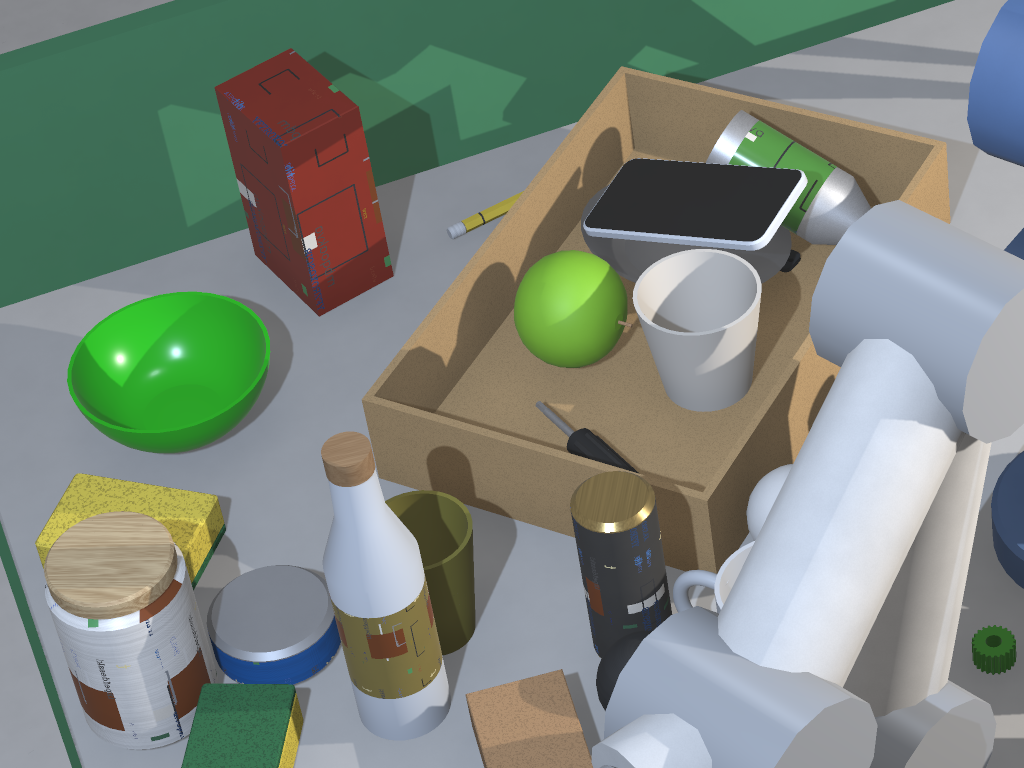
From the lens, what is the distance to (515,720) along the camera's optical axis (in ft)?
6.85

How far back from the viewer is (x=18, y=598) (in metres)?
2.77

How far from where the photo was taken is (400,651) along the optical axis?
2.08 metres

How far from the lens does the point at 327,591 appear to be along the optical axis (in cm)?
218.7

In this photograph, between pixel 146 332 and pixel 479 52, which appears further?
pixel 479 52

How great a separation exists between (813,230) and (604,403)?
20.0cm

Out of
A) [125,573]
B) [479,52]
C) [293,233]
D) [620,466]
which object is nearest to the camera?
[125,573]

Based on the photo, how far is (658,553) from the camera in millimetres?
2094

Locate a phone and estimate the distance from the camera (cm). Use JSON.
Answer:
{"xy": [696, 203], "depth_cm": 234.9}

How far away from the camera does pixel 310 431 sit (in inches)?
92.52

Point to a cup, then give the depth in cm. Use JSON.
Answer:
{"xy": [701, 325], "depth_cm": 233.6}

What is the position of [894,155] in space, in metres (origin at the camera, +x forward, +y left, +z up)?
(2.396, -0.273, 0.163)

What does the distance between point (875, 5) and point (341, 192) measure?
53.2 centimetres

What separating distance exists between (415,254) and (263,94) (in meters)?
0.18

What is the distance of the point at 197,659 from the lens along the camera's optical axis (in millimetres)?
2129

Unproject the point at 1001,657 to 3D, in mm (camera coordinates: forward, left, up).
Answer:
(2098, -306, -171)

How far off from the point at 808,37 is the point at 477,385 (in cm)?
49.6

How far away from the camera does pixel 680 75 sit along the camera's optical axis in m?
2.66

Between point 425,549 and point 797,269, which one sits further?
point 797,269
